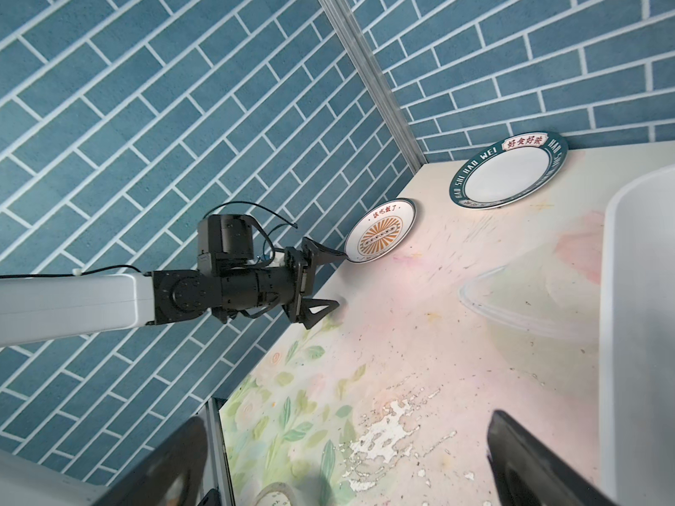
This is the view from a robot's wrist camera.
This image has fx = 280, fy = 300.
[request] Can you measure the surface at (99, 304) to the surface at (576, 307)? (Unit: centimetres) Reply in plain English.
[reply] They're about 48.1 cm apart.
[request] How far off is the surface at (50, 61) from whoever took this picture? (Unit: centimetres) Reply in plain English.
[reply] Roughly 43.2 cm from the viewpoint.
[request] Hey, which is nearer the camera, the surface at (260, 450) or the surface at (99, 304)? Reply in plain English.
[reply] the surface at (99, 304)
[request] Judging from the image, how far is the surface at (50, 61) from the surface at (561, 310)? (Unit: centimetres) Reply in plain English.
[reply] The distance is about 74.3 cm.
[request] What is the distance between the surface at (260, 450) and the surface at (508, 353), measured point to point? (Unit: centimetres) Reply in plain English.
[reply] Around 38.5 cm.
